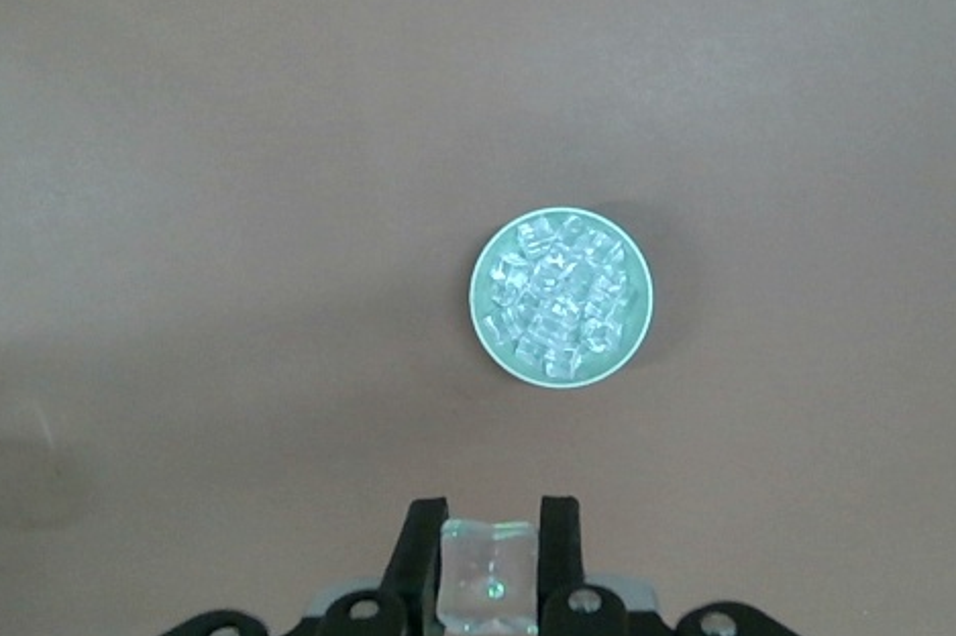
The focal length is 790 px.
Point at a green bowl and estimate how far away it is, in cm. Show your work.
Location: (596, 367)
Opposite edges: (469, 298), (653, 298)
Size in pixels = 653 − 469 = 184 px
Physical size ≈ 13.4 cm
Distance from the camera = focal length × physical size / size in pixels = 790 × 13.4 / 184 = 57.5 cm
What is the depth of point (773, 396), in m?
0.63
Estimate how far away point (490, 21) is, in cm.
60.4
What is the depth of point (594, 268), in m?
0.59
